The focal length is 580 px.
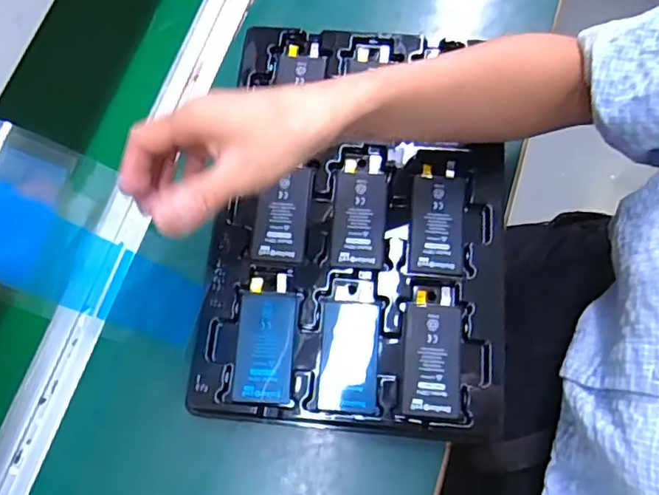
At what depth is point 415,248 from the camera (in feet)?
1.505

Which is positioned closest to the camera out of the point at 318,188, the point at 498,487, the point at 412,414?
the point at 412,414

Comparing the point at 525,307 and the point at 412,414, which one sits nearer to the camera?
the point at 412,414

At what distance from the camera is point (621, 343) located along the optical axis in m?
0.339

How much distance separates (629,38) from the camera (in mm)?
366

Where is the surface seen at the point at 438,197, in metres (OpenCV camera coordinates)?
(0.089, -0.040, 0.468)

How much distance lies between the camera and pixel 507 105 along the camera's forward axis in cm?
39.7

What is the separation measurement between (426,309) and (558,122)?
17.3cm

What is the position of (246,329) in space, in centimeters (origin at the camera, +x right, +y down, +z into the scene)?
(-6.3, 6.3, 43.9)

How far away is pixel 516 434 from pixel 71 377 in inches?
14.73

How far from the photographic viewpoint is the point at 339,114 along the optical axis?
335mm

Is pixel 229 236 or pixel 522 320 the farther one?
pixel 522 320

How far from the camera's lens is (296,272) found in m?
0.453

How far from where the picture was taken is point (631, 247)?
1.194 feet

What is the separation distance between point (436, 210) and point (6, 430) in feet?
1.293

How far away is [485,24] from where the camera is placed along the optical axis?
0.576 m

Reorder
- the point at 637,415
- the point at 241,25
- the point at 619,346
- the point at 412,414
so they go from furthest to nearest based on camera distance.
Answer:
the point at 241,25 > the point at 412,414 > the point at 619,346 > the point at 637,415

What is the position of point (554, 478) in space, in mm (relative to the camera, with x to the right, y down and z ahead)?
(160, 164, 411)

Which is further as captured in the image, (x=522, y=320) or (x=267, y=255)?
(x=522, y=320)

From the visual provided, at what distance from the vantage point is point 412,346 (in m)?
0.432

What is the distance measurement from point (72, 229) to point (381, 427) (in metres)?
0.248

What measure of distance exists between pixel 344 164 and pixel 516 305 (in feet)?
0.727

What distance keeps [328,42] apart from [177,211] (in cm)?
27.6
